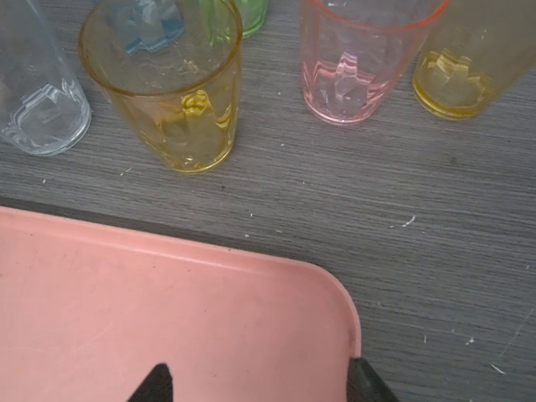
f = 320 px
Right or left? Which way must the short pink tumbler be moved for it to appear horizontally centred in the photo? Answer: left
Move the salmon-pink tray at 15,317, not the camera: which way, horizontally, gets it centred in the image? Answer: right
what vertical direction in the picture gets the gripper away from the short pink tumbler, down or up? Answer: down
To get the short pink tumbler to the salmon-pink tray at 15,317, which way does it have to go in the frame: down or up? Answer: down
